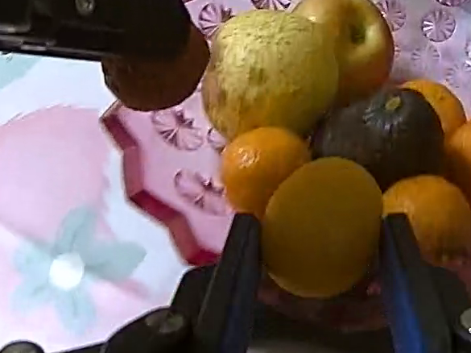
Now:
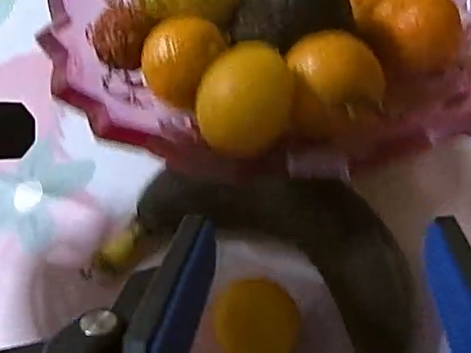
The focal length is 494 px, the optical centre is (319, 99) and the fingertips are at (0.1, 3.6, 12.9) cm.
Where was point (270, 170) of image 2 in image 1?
[356, 318]
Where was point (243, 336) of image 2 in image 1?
out of view
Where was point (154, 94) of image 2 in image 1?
[231, 204]
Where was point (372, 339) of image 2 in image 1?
out of view
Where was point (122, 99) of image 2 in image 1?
[194, 203]
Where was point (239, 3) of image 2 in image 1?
[325, 113]
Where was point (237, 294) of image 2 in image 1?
out of view
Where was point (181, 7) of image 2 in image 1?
[266, 112]
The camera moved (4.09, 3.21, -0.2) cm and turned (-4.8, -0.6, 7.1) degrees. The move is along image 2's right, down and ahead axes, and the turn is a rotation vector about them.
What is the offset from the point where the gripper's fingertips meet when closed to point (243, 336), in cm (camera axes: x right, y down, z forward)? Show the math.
In image 1: out of view, so can't triangulate
Depth by eye ≈ 15.5 cm
Right of the camera ≈ -2.6 cm
Down from the camera ≈ 8.2 cm
Offset = (right, down, depth) - fingertips = (-2.6, 8.2, 15.5) - (0.1, 3.6, 12.9) = (-2.7, 4.6, 2.6) cm
Between the fingers? no
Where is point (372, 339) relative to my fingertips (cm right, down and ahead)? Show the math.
In image 1: out of view, so can't triangulate
Depth by eye ≈ 15.8 cm
Right of the camera ≈ 1.8 cm
Down from the camera ≈ 8.4 cm
Offset = (right, down, depth) - fingertips = (1.8, 8.4, 15.8) - (0.1, 3.6, 12.9) = (1.7, 4.8, 2.9) cm
Between the fingers? no
